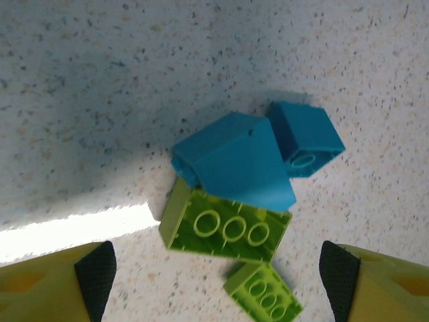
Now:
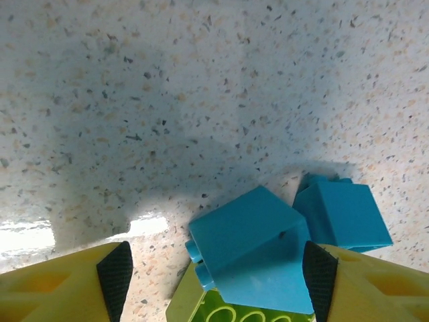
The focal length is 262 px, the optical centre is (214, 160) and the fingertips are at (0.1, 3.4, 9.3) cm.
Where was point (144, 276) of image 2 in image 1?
[137, 197]
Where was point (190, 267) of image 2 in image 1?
[176, 184]
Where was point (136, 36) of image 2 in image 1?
out of view
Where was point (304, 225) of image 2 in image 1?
[269, 125]
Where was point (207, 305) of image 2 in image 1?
[193, 207]
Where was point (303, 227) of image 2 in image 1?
[268, 126]
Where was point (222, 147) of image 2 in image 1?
[195, 75]
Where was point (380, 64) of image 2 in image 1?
[324, 4]
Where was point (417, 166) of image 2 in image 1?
[366, 98]
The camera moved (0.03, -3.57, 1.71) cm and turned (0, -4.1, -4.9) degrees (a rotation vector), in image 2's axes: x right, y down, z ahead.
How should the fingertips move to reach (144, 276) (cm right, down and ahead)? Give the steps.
Same point in image 1: (137, 197)
Lens distortion: small
Without the rotation = (137, 197) rotated by (0, 4.1, 4.9) degrees = (154, 191)
Disparity in y = 191 - 276 = -85 px
Pixels from centre = 191 - 160 = 31 px
Depth = (focal length * move down - pixels from centre * move ahead) / disparity = (262 * (-3.57) - 31 * 1.71) / (-85) = (-935.34 - 53.01) / (-85) = -988.35 / (-85) = 11.6 cm
Right of the camera = (x - centre x) * depth / focal length = (144 - 214) * 11.6 / 262 = -3.1 cm
Down from the camera = (y - centre y) * depth / focal length = (276 - 160) * 11.6 / 262 = 5.1 cm
Offset = (right, down, depth) - fingertips = (-3.1, 5.1, 11.6) - (0.1, 3.4, 9.3) = (-3.2, 1.7, 2.3) cm
Is that point where the fingertips would close? no
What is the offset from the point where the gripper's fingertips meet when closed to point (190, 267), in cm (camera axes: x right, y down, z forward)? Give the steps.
Same point in image 1: (176, 184)
Lens distortion: small
Without the rotation = (176, 184) rotated by (0, 4.1, 4.9) degrees = (193, 181)
Disparity in y = 181 - 267 = -86 px
Pixels from centre = 181 - 160 = 21 px
Depth = (focal length * move down - pixels from centre * move ahead) / disparity = (262 * (-3.57) - 21 * 1.71) / (-86) = (-935.34 - 35.91) / (-86) = -971.25 / (-86) = 11.3 cm
Right of the camera = (x - centre x) * depth / focal length = (190 - 214) * 11.3 / 262 = -1.0 cm
Down from the camera = (y - centre y) * depth / focal length = (267 - 160) * 11.3 / 262 = 4.6 cm
Offset = (right, down, depth) - fingertips = (-1.0, 4.6, 11.3) - (0.1, 3.4, 9.3) = (-1.1, 1.2, 2.0) cm
Is that point where the fingertips would close? no
